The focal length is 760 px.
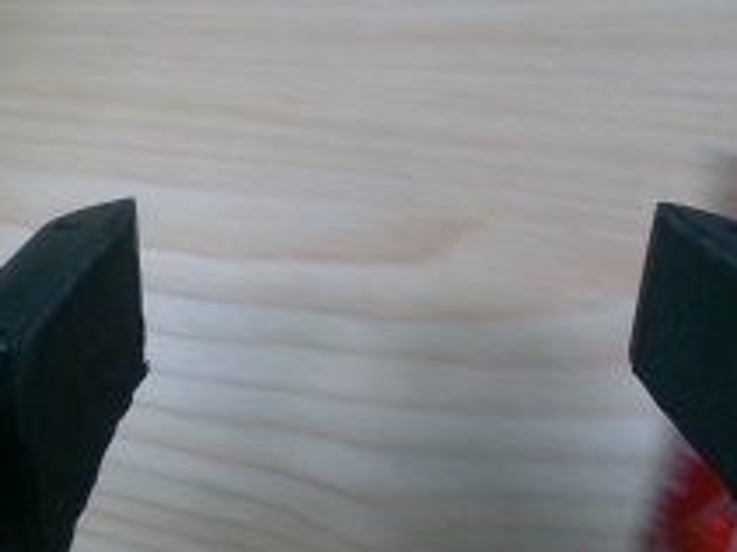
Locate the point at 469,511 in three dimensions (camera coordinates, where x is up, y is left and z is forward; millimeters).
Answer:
(-43, -18, 143)

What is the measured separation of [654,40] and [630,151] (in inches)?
1.61

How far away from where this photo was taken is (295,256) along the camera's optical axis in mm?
175

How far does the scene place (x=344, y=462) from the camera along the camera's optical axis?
0.15 metres

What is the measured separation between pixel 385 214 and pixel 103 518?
0.09 meters

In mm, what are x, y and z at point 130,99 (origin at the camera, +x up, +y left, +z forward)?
(50, 67, 207)

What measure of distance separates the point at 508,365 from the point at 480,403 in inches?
0.41

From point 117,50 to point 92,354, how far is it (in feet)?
0.53

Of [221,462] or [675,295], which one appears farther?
[221,462]

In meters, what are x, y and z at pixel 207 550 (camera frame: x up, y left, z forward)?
(-0.050, 0.030, 0.142)

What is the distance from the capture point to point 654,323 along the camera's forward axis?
0.329 ft

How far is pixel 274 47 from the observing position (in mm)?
214

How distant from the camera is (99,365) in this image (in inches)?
3.31

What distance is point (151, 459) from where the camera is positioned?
15.1 centimetres

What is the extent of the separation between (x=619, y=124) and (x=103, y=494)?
5.72 inches

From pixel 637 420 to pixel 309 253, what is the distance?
3.02 inches

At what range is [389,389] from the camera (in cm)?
15.6

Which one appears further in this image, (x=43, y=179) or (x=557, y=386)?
(x=43, y=179)

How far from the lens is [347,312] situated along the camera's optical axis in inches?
6.55

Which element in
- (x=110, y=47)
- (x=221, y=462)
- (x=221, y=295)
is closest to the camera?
(x=221, y=462)

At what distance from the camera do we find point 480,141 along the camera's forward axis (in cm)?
19.0

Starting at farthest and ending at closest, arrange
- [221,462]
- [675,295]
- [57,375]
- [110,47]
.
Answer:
[110,47] > [221,462] > [675,295] > [57,375]

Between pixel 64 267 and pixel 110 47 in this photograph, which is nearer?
pixel 64 267
